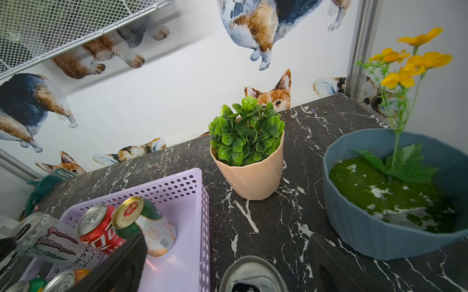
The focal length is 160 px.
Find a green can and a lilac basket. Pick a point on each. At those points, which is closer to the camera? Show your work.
Green can: pixel (137, 217), depth ≈ 26.4 cm
Lilac basket: pixel (179, 271), depth ≈ 29.6 cm
Comparison: 26.4 < 29.6
Closer to the camera: green can
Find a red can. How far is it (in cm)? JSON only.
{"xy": [95, 230], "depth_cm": 27.6}
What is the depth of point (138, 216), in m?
0.27
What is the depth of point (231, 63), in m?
0.47
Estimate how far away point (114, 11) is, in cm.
29.9
